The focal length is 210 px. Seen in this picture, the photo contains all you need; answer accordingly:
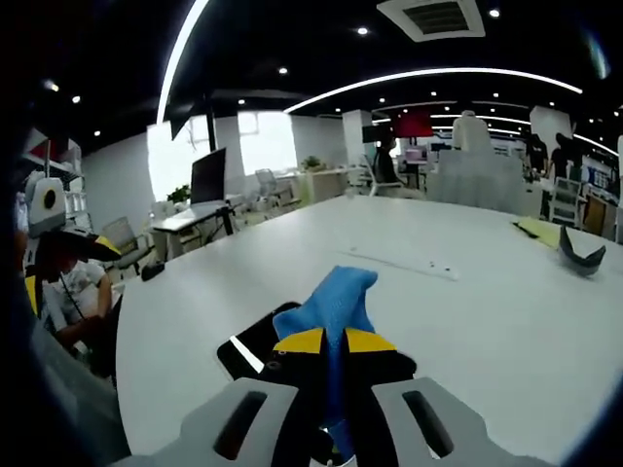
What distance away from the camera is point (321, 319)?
0.116 metres

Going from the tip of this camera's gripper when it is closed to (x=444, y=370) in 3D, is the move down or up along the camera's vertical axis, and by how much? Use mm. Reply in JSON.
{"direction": "down", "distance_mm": 97}

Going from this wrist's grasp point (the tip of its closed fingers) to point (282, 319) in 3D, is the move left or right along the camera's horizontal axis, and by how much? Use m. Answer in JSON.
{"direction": "left", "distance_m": 0.042}

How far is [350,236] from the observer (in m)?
0.585

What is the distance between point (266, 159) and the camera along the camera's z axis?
4836 mm

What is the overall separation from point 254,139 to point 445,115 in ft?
18.995

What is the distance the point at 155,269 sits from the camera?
1.585 feet

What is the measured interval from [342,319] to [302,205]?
13.913 ft

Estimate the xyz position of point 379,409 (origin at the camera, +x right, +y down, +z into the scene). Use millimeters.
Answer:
(17, 54, 47)

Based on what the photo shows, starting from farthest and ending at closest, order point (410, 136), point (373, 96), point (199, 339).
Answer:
point (373, 96) > point (410, 136) > point (199, 339)

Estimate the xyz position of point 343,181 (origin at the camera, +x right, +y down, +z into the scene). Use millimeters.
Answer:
(381, -1229, 4237)

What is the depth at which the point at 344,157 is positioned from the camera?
646.7 cm

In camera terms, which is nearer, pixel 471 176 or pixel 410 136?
pixel 471 176

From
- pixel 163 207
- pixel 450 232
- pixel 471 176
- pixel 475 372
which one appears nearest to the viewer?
pixel 475 372

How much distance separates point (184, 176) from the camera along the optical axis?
11.295ft

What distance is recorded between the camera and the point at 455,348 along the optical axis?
0.196 m

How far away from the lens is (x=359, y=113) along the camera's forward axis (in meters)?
5.189

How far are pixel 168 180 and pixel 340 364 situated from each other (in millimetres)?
4675

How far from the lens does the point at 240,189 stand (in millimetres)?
4532

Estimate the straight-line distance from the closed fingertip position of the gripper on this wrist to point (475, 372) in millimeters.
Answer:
194

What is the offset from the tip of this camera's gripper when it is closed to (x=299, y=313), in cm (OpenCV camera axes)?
(-2.9, -0.4, 0.7)

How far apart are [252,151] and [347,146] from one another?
9.395 feet

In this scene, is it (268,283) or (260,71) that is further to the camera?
(260,71)

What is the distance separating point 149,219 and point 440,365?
290.0 cm

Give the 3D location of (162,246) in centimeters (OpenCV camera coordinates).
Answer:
(-195.7, 8.8, 189.3)

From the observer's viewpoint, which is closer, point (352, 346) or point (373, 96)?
point (352, 346)

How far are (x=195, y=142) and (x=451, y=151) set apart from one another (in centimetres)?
466.3
